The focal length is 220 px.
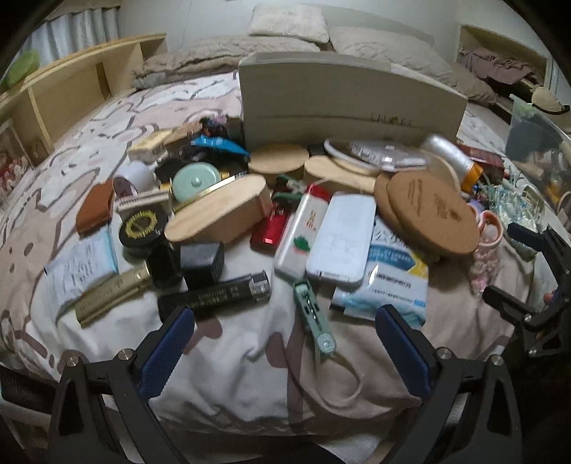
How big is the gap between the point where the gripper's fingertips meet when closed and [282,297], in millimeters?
10

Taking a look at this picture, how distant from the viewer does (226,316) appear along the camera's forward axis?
137 millimetres

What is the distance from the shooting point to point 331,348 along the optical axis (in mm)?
108

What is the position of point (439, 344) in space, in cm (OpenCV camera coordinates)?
(11.7, 7.5, 12.1)

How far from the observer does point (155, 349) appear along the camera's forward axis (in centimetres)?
7.0

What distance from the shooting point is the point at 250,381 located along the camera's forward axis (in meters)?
0.120

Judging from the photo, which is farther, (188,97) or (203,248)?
(188,97)

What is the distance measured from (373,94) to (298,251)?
205mm

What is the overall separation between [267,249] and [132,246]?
109 millimetres

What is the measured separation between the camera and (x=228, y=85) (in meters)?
0.535

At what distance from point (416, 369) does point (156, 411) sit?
161 mm

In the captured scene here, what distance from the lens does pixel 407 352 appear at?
7.2 cm

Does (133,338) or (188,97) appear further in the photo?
(188,97)

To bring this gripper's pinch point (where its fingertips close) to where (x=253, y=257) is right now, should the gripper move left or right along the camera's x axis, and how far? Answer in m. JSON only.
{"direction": "left", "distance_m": 0.022}

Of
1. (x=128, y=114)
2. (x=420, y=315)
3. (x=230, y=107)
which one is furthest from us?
(x=128, y=114)

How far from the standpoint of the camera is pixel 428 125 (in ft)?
0.703

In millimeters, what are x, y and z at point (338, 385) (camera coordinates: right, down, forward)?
(36, 92, 118)

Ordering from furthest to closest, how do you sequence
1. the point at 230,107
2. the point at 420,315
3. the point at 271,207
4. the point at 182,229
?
the point at 230,107, the point at 271,207, the point at 182,229, the point at 420,315

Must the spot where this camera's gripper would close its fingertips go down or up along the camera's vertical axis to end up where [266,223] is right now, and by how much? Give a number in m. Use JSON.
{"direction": "up", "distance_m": 0.051}

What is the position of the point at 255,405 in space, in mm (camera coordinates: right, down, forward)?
(-19, 109, 118)

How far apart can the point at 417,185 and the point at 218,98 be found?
521mm

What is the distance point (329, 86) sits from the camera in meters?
0.189

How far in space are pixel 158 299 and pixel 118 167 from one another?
0.859 feet

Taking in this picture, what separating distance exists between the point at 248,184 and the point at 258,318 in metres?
0.104

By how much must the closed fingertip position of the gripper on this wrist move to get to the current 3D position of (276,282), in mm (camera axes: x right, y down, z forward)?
(-4, -9, 15)

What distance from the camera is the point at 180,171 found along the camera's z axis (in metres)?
0.195

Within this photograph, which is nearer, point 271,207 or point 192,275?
point 192,275
